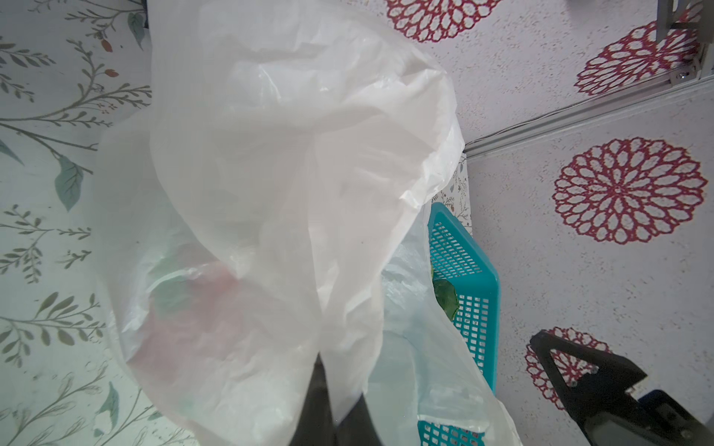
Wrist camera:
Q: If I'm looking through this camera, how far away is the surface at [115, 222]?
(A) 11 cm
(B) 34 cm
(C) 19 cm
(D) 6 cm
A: (C)
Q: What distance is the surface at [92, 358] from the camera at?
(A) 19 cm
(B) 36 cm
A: (A)
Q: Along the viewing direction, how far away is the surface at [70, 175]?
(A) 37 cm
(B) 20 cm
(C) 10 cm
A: (B)
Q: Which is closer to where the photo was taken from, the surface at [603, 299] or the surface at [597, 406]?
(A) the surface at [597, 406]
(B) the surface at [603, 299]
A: (A)
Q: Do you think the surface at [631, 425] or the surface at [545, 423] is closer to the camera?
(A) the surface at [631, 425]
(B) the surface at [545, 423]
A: (A)
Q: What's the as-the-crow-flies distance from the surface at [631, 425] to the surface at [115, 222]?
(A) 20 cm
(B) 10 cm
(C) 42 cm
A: (C)
